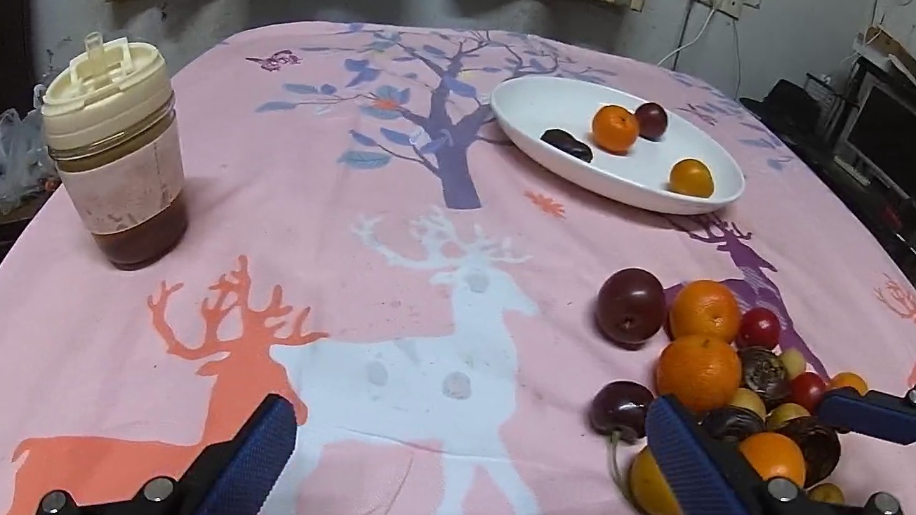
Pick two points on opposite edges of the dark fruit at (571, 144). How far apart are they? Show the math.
Real size ≈ 4.3 cm
Opposite edges: (544, 131), (593, 155)
Size in the image = √((593 - 544)² + (155 - 131)²) = 55 px
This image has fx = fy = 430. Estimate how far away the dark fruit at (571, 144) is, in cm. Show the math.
Distance from the camera = focal length × real size / size in the image = 430 × 4.3 / 55 = 33.6 cm
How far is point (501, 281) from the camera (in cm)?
24.2
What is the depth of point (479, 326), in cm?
21.6
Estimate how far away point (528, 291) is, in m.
0.239
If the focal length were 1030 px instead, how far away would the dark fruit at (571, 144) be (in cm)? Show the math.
Distance from the camera = focal length × real size / size in the image = 1030 × 4.3 / 55 = 80.5 cm
